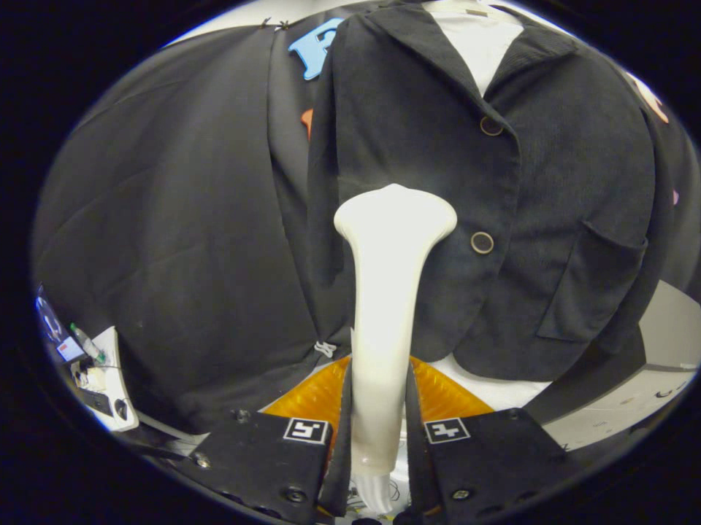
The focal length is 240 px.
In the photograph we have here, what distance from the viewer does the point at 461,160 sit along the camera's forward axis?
170 millimetres

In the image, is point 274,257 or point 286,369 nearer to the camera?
point 274,257

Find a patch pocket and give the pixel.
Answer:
[591, 285]

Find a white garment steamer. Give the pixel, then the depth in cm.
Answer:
(383,313), 12.4 cm

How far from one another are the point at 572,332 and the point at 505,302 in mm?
92

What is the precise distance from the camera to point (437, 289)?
23.0 centimetres

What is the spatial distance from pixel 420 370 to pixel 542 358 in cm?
19.2

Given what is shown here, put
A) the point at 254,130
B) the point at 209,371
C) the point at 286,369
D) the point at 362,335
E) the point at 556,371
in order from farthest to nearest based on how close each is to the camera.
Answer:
the point at 286,369
the point at 209,371
the point at 254,130
the point at 556,371
the point at 362,335

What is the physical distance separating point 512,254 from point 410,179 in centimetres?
12.8

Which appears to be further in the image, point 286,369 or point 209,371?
point 286,369

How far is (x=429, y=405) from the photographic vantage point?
8.1 cm

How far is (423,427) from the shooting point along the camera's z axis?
6.1cm

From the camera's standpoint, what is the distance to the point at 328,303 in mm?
1232

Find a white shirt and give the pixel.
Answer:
(482, 41)

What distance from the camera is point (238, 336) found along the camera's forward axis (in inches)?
38.31

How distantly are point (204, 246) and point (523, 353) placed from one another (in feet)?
3.002

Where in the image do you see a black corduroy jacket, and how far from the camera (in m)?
(529, 189), 0.146 m

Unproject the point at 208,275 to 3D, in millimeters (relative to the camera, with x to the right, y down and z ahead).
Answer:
(-546, 52, 775)

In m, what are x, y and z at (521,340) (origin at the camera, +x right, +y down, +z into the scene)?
(0.178, 0.097, 0.188)

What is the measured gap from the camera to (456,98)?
135mm

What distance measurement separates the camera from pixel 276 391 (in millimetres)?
1160
